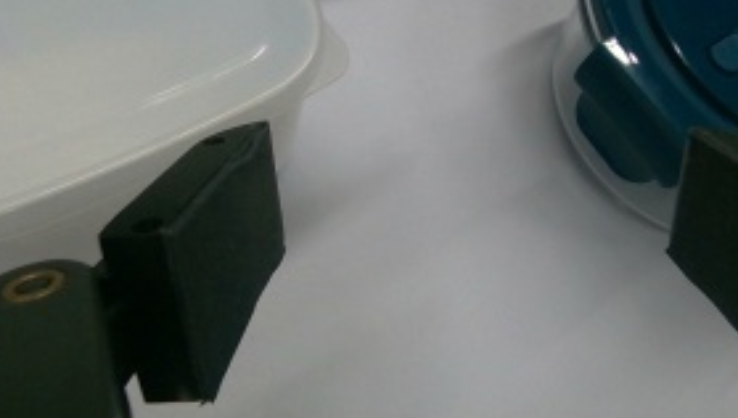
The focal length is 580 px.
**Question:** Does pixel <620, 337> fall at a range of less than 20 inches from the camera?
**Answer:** yes

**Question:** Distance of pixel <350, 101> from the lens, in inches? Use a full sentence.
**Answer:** The distance between the lens and pixel <350, 101> is 8.8 inches.

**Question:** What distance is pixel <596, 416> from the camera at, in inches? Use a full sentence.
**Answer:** In this image, the depth of pixel <596, 416> is roughly 7.5 inches.

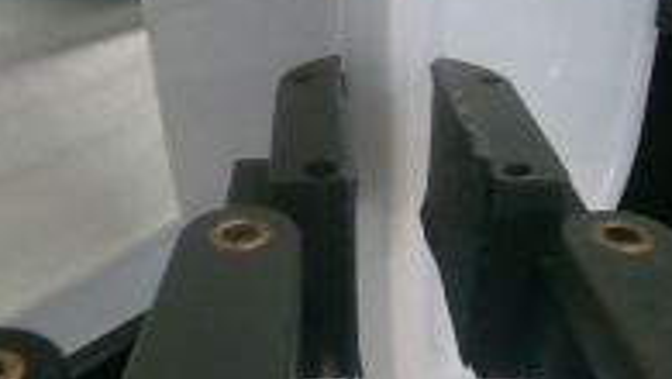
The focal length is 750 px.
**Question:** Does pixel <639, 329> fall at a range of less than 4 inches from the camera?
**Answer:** yes

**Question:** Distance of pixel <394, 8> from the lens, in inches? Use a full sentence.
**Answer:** The distance between the lens and pixel <394, 8> is 4.2 inches.

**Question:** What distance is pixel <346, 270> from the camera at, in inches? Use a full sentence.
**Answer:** In this image, the depth of pixel <346, 270> is roughly 3.3 inches.

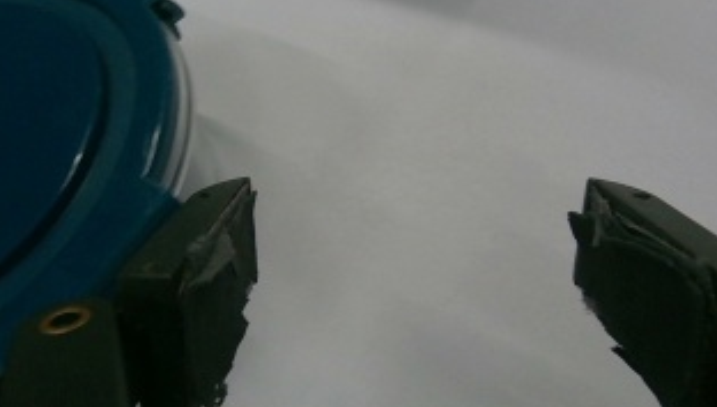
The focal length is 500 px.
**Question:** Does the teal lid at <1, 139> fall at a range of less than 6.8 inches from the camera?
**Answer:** yes

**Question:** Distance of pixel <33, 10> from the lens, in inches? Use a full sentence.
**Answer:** The distance between the lens and pixel <33, 10> is 6.0 inches.

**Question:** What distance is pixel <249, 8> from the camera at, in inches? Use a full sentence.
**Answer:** In this image, the depth of pixel <249, 8> is roughly 9.6 inches.

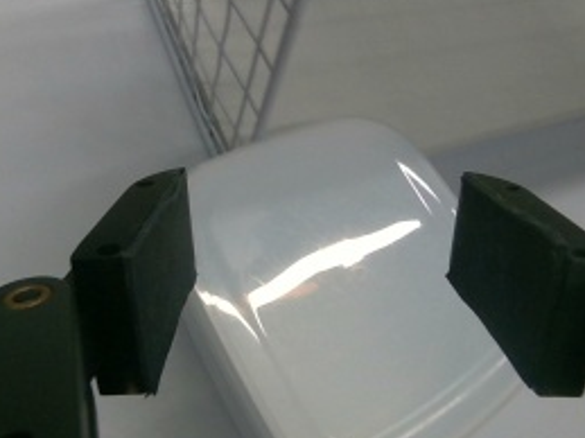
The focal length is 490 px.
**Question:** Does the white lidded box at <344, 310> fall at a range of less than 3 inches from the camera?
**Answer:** no

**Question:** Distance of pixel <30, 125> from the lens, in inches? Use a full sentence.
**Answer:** The distance between the lens and pixel <30, 125> is 9.2 inches.

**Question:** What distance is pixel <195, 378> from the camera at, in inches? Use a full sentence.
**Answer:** In this image, the depth of pixel <195, 378> is roughly 8.0 inches.

